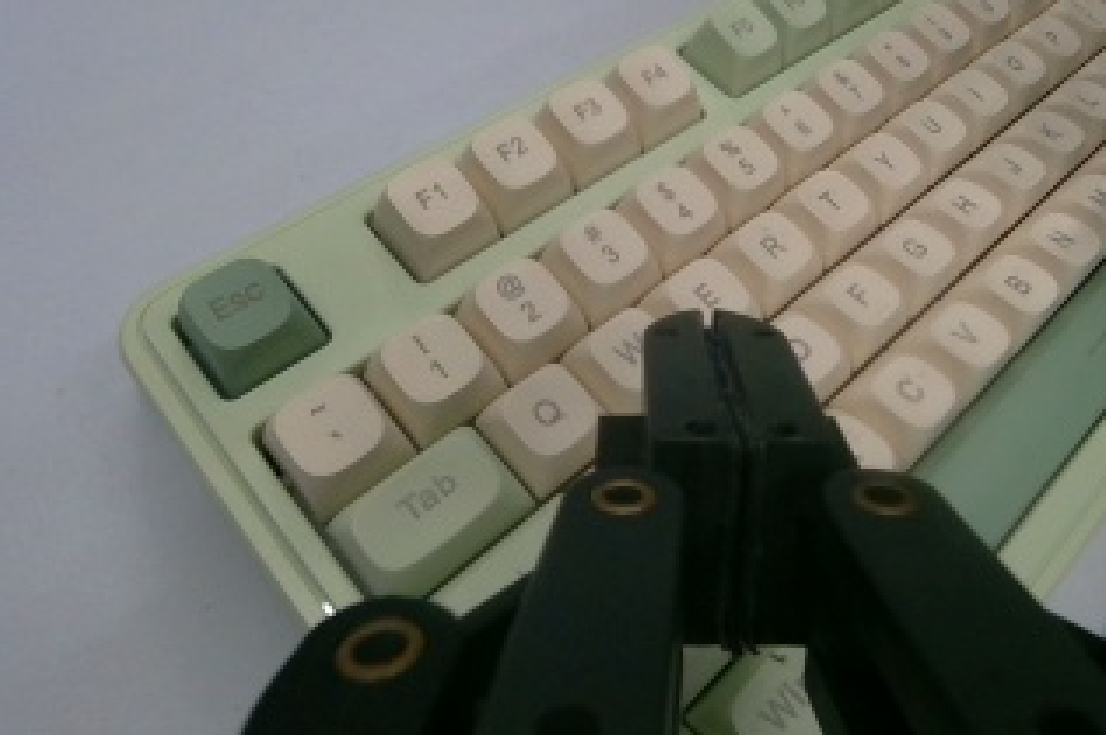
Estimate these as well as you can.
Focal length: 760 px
The Esc key @ column 250, row 323 is roughly 0.020 m across.
The Esc key @ column 250, row 323 is at a depth of 0.123 m.
